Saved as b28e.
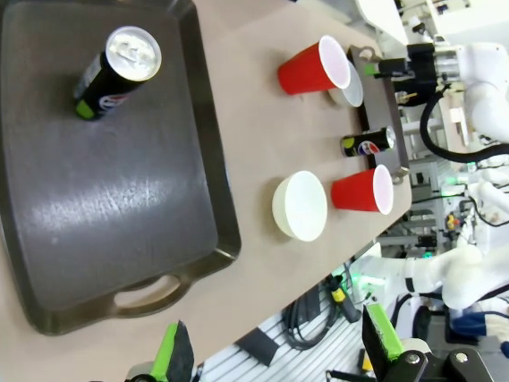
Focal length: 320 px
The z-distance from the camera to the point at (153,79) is 40.4 cm.
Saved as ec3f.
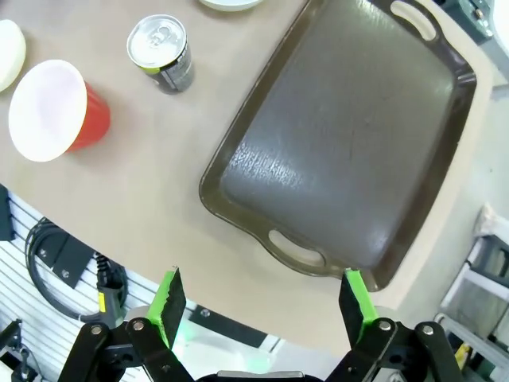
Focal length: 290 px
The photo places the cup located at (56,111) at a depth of 14.9 cm.
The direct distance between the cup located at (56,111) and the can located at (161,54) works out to 10.2 cm.
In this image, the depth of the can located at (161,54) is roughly 21.1 cm.
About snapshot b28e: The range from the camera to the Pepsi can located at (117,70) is 23.2 cm.
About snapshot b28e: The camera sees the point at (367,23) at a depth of 119.0 cm.
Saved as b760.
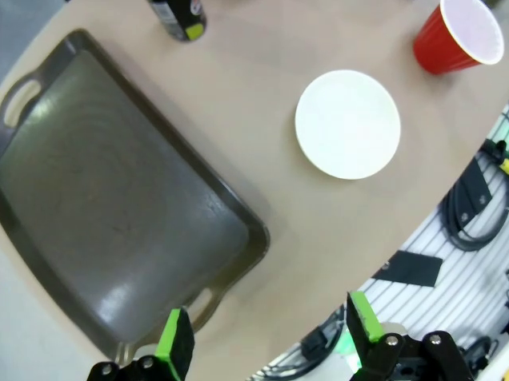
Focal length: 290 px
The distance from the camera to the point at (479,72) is 30.2 cm.
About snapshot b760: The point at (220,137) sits 32.0 cm from the camera.
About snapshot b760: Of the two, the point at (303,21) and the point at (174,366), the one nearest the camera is the point at (174,366).
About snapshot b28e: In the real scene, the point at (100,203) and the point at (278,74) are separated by 41.6 cm, point to point.
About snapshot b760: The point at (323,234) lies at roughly 32.6 cm from the camera.
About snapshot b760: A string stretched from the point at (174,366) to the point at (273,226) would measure 24.3 cm.
